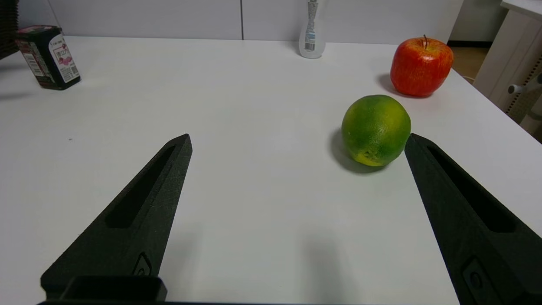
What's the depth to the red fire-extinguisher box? no red fire-extinguisher box in view
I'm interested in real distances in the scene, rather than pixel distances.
How far is the spot at pixel [474, 145] located from the spot at pixel [178, 289]? roughly 0.353 m
Find a green fruit and give the pixel. [376, 129]
how far is it the spot at pixel [292, 201] to the spot at pixel [155, 239] roughly 0.182 m
